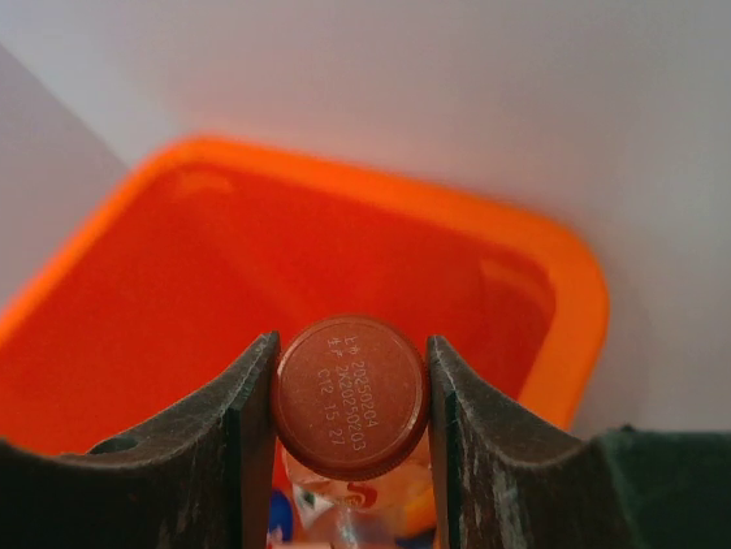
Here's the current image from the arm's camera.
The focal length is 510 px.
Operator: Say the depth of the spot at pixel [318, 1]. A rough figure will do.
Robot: 19 cm
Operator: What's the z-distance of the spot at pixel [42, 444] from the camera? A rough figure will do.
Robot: 32 cm
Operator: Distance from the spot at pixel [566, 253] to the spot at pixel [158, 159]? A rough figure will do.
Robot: 26 cm
